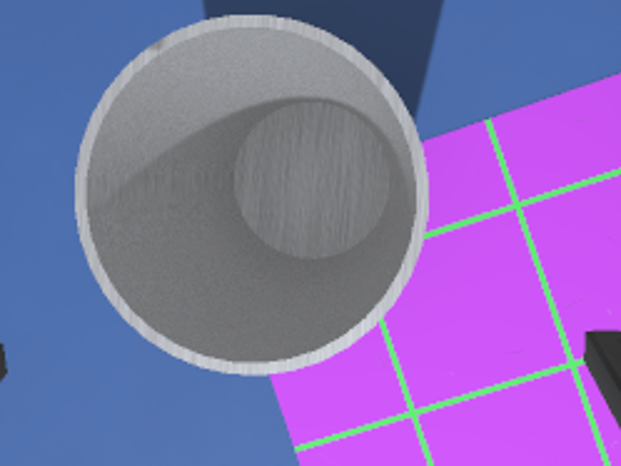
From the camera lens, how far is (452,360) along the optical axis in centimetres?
32.6

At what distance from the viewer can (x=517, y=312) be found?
321 millimetres

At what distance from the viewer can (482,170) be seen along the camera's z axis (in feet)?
1.043

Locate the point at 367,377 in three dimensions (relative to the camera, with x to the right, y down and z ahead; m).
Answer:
(0.021, 0.052, 0.331)

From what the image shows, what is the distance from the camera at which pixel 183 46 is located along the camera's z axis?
0.225 metres

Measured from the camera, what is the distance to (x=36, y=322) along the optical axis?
1.146 ft

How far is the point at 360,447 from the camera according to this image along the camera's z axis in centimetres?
33.4

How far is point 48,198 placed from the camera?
344 millimetres

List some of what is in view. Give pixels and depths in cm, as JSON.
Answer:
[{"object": "cup", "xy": [250, 195], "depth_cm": 32.7}]

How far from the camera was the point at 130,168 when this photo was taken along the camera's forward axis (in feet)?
0.822
